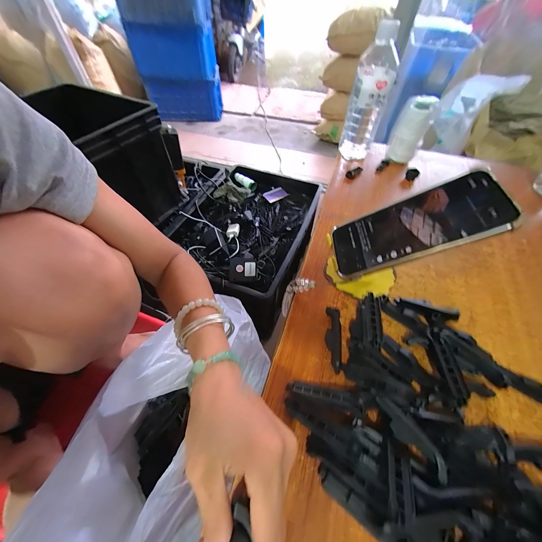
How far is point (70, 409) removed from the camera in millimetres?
417

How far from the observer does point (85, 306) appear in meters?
0.17

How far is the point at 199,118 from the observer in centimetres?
212.4

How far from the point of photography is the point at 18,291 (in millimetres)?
148

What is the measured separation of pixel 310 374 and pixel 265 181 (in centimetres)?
95.4

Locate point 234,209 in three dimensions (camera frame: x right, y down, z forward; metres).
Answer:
(-0.144, -0.244, 0.930)

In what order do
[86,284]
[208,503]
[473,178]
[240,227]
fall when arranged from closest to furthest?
[208,503], [86,284], [473,178], [240,227]

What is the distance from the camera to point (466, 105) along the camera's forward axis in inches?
33.42

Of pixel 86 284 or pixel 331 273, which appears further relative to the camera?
pixel 331 273

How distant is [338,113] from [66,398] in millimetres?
2008

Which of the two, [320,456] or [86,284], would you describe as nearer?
[86,284]

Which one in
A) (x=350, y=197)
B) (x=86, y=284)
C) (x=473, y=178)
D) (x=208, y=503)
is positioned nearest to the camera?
(x=208, y=503)

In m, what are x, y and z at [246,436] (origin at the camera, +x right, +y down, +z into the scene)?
(-0.014, 0.100, 0.142)

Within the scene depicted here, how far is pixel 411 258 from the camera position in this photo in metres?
0.25

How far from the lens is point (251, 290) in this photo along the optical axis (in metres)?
0.66

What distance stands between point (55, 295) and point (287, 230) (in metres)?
0.76

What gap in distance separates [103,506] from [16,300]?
0.35 m

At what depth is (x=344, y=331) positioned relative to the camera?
0.945 feet

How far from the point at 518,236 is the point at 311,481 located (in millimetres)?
485

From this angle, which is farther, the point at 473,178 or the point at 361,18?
the point at 361,18

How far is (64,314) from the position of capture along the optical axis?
6.54 inches

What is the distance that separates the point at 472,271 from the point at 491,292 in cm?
3.6

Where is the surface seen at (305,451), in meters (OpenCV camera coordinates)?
(0.031, 0.166, 0.217)
